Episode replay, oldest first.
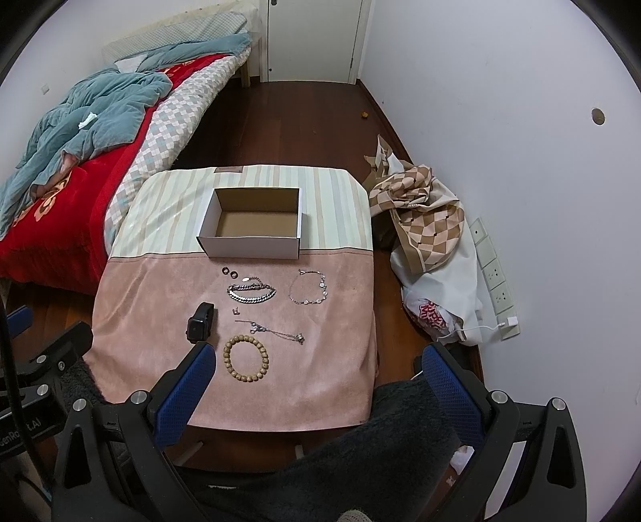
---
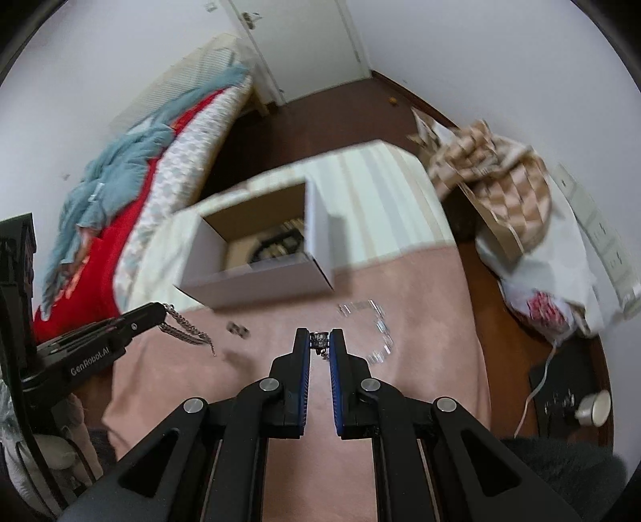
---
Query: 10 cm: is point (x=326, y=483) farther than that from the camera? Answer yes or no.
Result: yes
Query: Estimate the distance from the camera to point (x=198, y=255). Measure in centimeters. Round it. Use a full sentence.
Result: The depth of point (x=198, y=255) is 31 cm.
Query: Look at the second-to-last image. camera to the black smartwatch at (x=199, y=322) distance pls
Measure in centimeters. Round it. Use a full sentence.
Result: The camera is separated from the black smartwatch at (x=199, y=322) by 34 cm.
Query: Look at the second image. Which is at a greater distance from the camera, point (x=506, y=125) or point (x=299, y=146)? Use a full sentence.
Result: Comparing point (x=299, y=146) and point (x=506, y=125), the more distant object is point (x=299, y=146).
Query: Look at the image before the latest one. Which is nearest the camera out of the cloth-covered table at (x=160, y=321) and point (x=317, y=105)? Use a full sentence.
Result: From the camera's viewpoint, the closer of the cloth-covered table at (x=160, y=321) and point (x=317, y=105) is the cloth-covered table at (x=160, y=321).
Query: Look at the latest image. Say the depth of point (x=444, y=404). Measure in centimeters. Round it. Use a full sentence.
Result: From the look of it, point (x=444, y=404) is 6 cm from the camera.
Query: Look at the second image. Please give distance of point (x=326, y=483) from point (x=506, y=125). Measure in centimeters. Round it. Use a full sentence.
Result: A straight line from point (x=326, y=483) to point (x=506, y=125) would be 103 cm long.
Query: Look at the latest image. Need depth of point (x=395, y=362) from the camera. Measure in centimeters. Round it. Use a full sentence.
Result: The estimated depth of point (x=395, y=362) from the camera is 21 cm.
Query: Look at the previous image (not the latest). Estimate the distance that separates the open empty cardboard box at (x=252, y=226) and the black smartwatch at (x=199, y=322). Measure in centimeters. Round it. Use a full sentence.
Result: The estimated distance from the black smartwatch at (x=199, y=322) to the open empty cardboard box at (x=252, y=226) is 23 cm.
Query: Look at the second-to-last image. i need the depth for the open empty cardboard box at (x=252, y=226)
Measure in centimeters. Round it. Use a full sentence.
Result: The open empty cardboard box at (x=252, y=226) appears at a camera distance of 49 cm.
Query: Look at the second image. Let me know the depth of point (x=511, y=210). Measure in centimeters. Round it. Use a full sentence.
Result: The camera is separated from point (x=511, y=210) by 48 cm.
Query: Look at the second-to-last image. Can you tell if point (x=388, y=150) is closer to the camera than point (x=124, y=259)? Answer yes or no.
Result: no
